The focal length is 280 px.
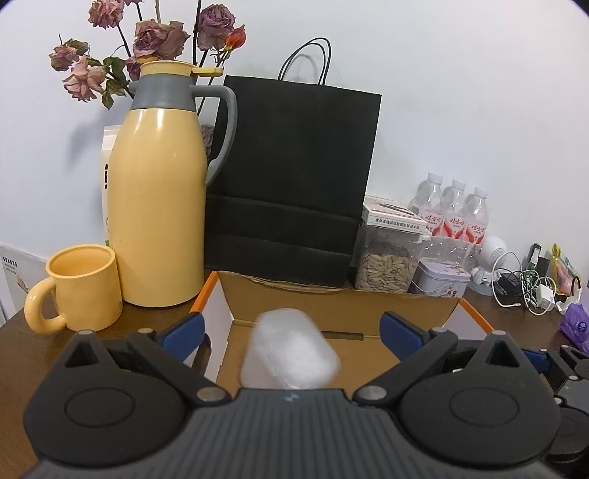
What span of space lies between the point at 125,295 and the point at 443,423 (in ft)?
1.21

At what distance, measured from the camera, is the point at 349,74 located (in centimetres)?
45.1

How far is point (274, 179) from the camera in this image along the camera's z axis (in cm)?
42.0

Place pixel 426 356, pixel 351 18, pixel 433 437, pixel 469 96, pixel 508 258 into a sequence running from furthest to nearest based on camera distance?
pixel 508 258 > pixel 469 96 > pixel 351 18 > pixel 426 356 > pixel 433 437

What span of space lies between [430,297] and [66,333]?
0.46 m

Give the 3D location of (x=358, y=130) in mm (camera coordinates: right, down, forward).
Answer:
(98, -174, 381)

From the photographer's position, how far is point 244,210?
0.43 m

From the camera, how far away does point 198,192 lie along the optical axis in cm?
32.4

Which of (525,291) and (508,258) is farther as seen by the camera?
(508,258)

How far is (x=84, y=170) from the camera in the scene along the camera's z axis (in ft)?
1.71

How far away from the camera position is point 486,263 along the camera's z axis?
1.672 ft

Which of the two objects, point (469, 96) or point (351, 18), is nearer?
point (351, 18)

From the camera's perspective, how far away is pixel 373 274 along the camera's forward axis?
44.6 centimetres

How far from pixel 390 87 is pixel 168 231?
476 millimetres

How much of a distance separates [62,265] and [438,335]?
381 millimetres

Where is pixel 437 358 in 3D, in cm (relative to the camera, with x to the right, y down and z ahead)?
(4.6, 3.5, 7.3)

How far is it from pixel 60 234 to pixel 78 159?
234mm

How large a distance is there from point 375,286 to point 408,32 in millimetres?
524

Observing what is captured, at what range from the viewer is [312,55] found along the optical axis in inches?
17.31

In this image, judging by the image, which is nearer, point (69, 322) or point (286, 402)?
point (286, 402)

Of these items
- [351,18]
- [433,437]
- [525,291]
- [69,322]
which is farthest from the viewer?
[525,291]

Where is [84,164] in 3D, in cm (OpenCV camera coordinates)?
(-51.8, -20.2, 51.6)

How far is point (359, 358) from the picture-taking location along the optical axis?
30.0 cm
